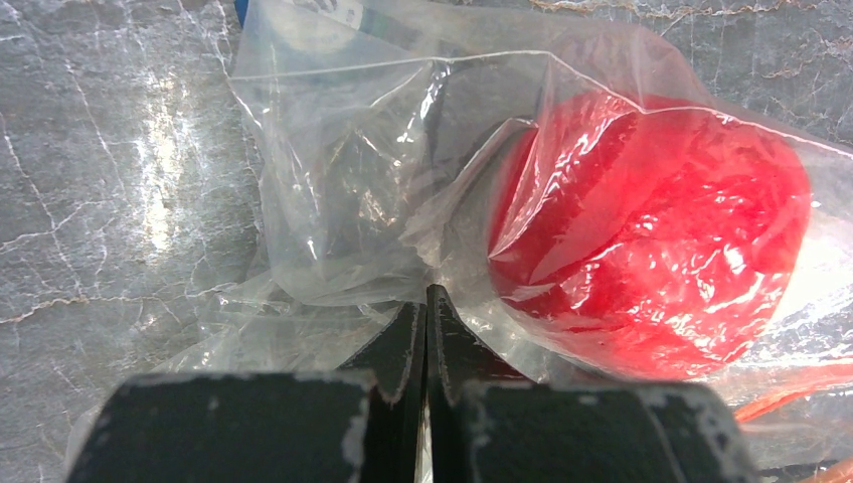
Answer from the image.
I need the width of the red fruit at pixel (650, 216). The real-world width of the red fruit at pixel (650, 216) is close to 8.2 centimetres.
